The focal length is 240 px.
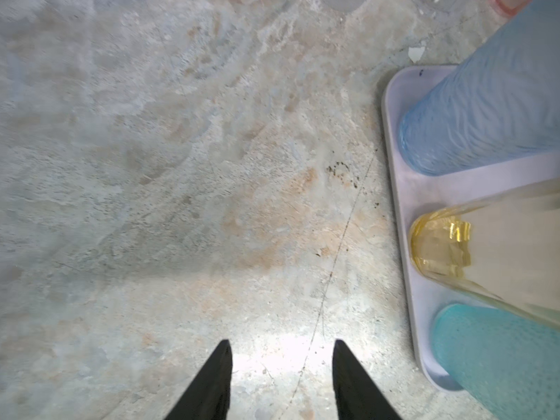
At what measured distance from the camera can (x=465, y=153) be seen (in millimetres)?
163

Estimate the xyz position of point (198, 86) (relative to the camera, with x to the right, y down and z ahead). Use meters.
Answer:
(-0.068, -0.096, 0.200)

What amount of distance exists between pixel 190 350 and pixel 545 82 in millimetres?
256

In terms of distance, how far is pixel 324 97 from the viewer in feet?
0.708

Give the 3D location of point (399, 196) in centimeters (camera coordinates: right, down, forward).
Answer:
(10.7, -1.1, 21.0)

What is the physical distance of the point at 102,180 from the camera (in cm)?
18.3

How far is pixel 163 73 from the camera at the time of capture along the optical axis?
197 mm

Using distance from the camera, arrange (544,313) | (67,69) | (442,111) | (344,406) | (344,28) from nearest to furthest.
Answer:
(344,406), (544,313), (442,111), (67,69), (344,28)

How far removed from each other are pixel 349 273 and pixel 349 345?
0.057m

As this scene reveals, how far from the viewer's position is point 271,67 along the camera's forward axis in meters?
0.211

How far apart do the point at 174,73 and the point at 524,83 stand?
0.227 metres

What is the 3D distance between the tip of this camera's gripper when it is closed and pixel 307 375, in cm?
12.5

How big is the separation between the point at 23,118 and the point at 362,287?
11.56 inches

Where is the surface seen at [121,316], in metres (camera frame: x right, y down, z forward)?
(-0.118, 0.075, 0.176)

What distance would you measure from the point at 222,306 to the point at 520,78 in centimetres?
22.2

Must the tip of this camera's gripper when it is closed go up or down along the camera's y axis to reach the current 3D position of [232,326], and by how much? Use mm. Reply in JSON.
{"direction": "down", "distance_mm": 33}

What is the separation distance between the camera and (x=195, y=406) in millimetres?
61

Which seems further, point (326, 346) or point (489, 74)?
point (326, 346)

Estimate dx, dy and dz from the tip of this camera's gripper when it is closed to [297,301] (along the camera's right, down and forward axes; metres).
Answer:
(0.015, 0.019, 0.103)

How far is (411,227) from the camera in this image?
8.44 inches

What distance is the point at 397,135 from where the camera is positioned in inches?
8.60

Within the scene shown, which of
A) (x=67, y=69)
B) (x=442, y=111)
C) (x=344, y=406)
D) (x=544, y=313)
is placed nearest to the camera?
(x=344, y=406)

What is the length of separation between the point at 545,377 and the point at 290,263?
0.521 ft

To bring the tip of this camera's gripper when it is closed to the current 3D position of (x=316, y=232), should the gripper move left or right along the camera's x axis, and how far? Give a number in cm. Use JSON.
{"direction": "right", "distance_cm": 3.1}

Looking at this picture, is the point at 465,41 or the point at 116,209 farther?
the point at 465,41

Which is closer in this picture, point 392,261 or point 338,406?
point 338,406

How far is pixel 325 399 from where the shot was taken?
191mm
